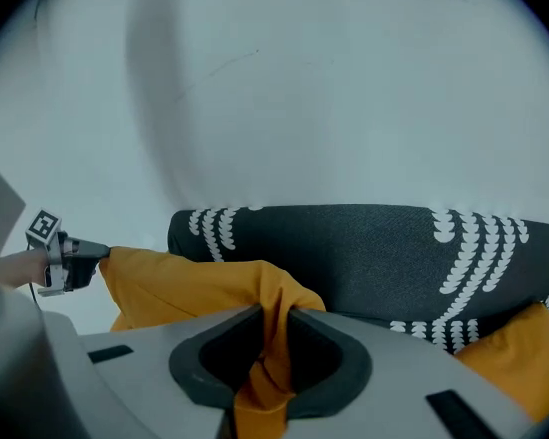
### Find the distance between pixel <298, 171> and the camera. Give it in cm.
27.9 centimetres

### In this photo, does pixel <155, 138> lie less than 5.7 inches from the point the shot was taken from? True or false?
False

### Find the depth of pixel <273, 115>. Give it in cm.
22.8 centimetres

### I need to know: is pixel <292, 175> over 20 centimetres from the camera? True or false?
True

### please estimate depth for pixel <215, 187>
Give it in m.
0.373 metres

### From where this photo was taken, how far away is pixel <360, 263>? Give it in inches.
10.2 inches

